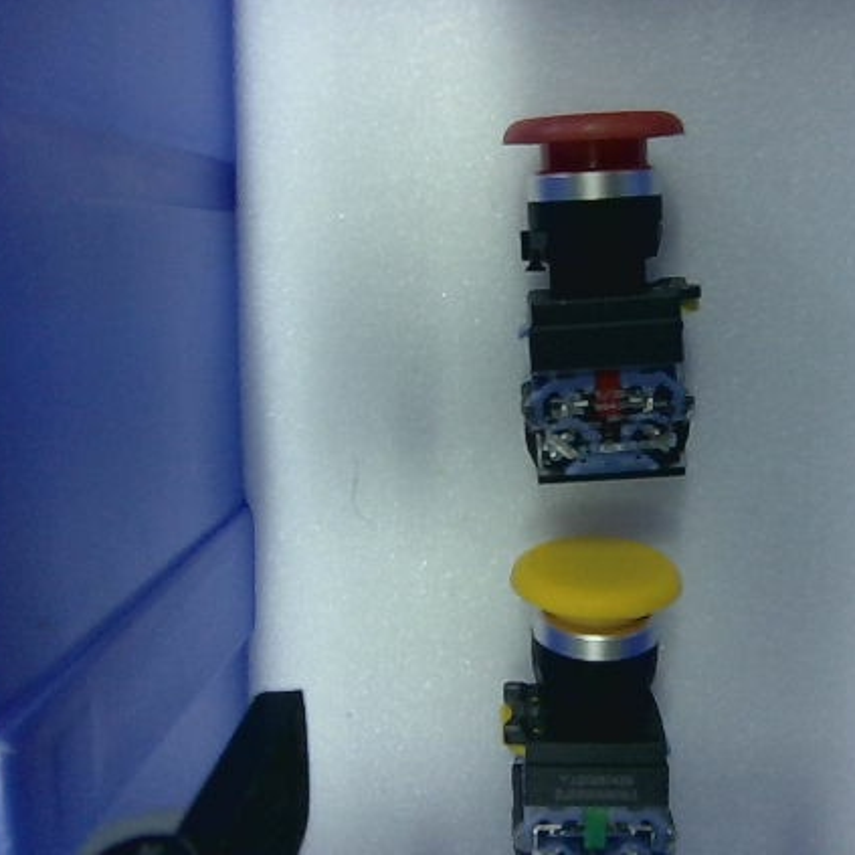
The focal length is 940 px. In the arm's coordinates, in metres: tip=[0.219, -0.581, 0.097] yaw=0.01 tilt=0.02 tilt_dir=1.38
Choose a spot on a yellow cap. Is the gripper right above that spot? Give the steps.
Yellow cap: pixel (597, 583)
Spot straight below the gripper: (587, 621)
Gap right in the image ≈ 0.003 m
Gap up in the image ≈ 0.007 m
Image right, in the arm's axes = (cos(yaw), sin(yaw)) = (cos(0.01), sin(0.01)) = (1.000, 0.010)
Image up, in the arm's axes = (-sin(yaw), cos(yaw)) = (-0.010, 1.000)
Move = gap right × image right + gap up × image up = 0.003 × (1.000, 0.010) + 0.007 × (-0.010, 1.000) = (0.003, 0.007) m
New position = tip + move = (0.219, -0.581) + (0.003, 0.007) = (0.222, -0.574) m
Length of the move = √(0.003² + 0.007²) = 0.008 m
Lined up (within 0.02 m)? 0.008 < 0.02, so yes
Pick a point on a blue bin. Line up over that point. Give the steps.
Blue bin: pixel (71, 532)
Spot straight below the gripper: (587, 621)
Gap right in the image ≈ -0.085 m
Gap up in the image ≈ 0.035 m
Image right, in the arm's axes = (cos(yaw), sin(yaw)) = (cos(0.01), sin(0.01)) = (1.000, 0.010)
Image up, in the arm's axes = (-sin(yaw), cos(yaw)) = (-0.010, 1.000)
Move = gap right × image right + gap up × image up = -0.085 × (1.000, 0.010) + 0.035 × (-0.010, 1.000) = (-0.085, 0.034) m
New position = tip + move = (0.219, -0.581) + (-0.085, 0.034) = (0.134, -0.547) m
Length of the move = √((-0.085)² + 0.034²) = 0.092 m
Lined up to begin with (within 0.02 m)? 0.092 ≥ 0.02, so no
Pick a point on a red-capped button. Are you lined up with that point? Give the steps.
Red-capped button: pixel (579, 142)
Spot straight below the gripper: (587, 621)
Gap right in the image ≈ 0.000 m
Gap up in the image ≈ 0.102 m
Image right, in the arm's axes = (cos(yaw), sin(yaw)) = (cos(0.01), sin(0.01)) = (1.000, 0.010)
Image up, in the arm's axes = (-sin(yaw), cos(yaw)) = (-0.010, 1.000)
Move = gap right × image right + gap up × image up = 0.000 × (1.000, 0.010) + 0.102 × (-0.010, 1.000) = (-0.001, 0.102) m
New position = tip + move = (0.219, -0.581) + (-0.001, 0.102) = (0.218, -0.479) m
Length of the move = √((-0.001)² + 0.102²) = 0.102 m
Lined up (within 0.02 m)? 0.102 ≥ 0.02, so no
